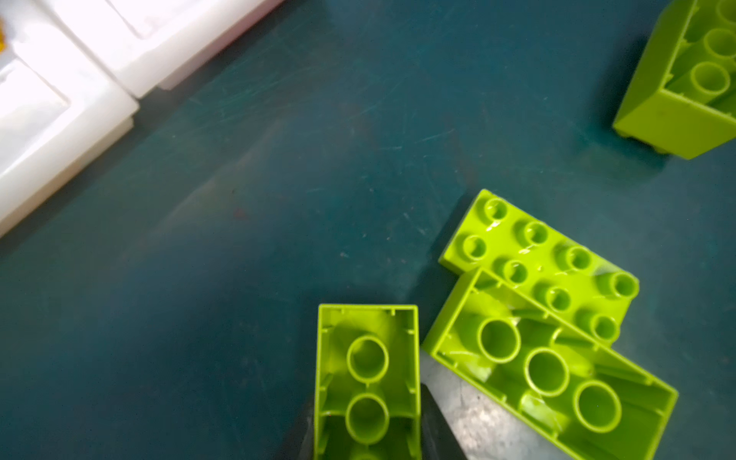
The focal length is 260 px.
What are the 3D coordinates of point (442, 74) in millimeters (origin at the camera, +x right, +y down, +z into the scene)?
(38, -79, 123)

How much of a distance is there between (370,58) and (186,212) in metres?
0.110

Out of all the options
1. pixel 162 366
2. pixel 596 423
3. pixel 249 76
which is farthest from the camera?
pixel 249 76

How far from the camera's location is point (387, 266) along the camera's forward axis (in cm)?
10.6

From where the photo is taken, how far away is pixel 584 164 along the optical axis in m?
0.111

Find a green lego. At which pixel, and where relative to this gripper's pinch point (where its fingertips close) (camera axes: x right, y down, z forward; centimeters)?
(366, 358), offset (0.2, -1.9, -1.1)

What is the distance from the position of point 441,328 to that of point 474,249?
1.18 inches

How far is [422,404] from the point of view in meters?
0.083

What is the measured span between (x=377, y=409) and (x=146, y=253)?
0.369 feet

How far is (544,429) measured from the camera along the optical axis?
82mm

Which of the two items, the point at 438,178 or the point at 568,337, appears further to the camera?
the point at 438,178

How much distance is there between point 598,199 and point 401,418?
0.114m

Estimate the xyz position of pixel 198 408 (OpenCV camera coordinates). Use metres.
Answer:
(-0.063, 0.056, 0.099)

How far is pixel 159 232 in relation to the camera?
113 millimetres

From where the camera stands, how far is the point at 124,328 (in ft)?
0.347

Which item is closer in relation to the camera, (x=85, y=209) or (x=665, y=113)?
(x=665, y=113)

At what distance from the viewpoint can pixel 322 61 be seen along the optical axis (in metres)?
0.126

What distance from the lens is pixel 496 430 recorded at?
93 millimetres
